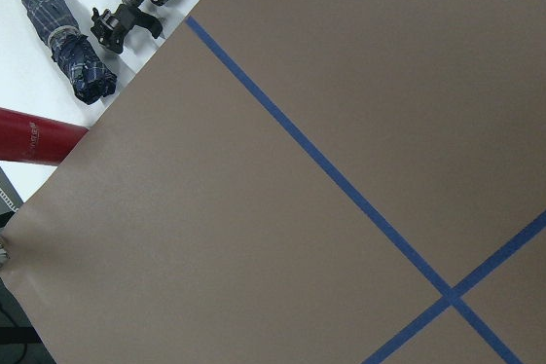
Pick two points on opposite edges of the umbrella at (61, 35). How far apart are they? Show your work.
Actual size ≈ 5.2 cm
Edges: (46, 45), (78, 26)
Size in the image = √((78 − 46)² + (45 − 26)²) = 37 px
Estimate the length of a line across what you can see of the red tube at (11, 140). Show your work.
Actual size ≈ 5.9 cm
Edges: (7, 159), (18, 112)
Size in the image = √((18 − 7)² + (159 − 112)²) = 48 px
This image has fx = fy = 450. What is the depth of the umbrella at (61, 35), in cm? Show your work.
Distance = focal length × actual size ÷ size in the image = 450 × 5.2 ÷ 37 = 63.2 cm
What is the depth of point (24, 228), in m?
0.572
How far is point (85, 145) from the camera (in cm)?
54.8
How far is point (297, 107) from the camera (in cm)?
46.2
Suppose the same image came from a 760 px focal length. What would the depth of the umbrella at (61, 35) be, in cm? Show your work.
Distance = focal length × actual size ÷ size in the image = 760 × 5.2 ÷ 37 = 106.8 cm
